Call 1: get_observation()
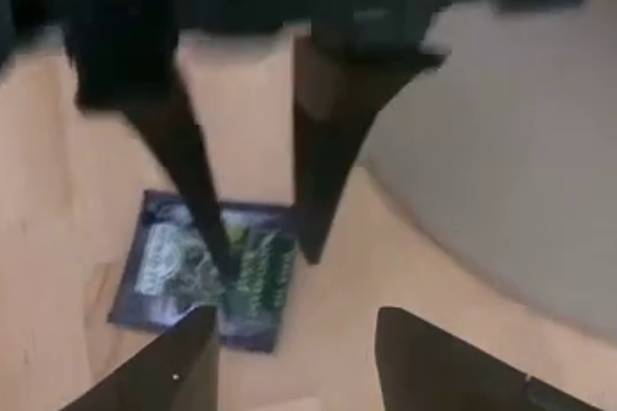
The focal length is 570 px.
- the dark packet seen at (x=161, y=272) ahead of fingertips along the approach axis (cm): 13.8
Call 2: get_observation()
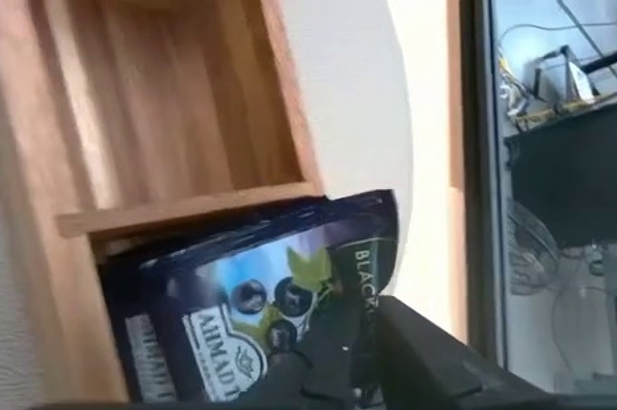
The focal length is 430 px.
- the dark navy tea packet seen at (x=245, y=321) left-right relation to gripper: left
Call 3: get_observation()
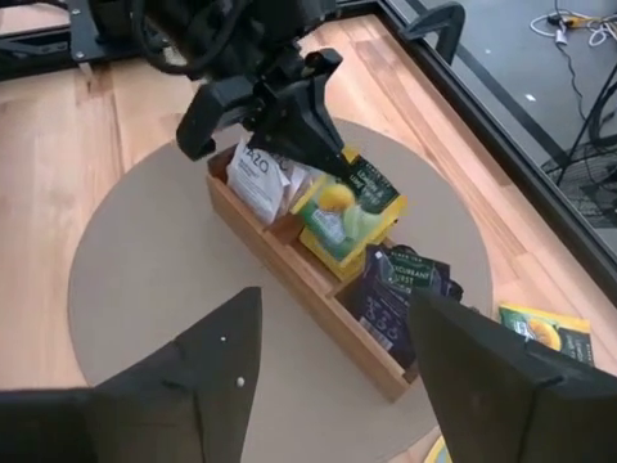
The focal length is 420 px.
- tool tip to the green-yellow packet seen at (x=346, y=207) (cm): 22.3
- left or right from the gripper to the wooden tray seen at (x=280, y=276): left
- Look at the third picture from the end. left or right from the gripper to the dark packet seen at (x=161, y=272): left
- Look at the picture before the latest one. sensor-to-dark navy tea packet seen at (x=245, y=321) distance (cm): 10.2
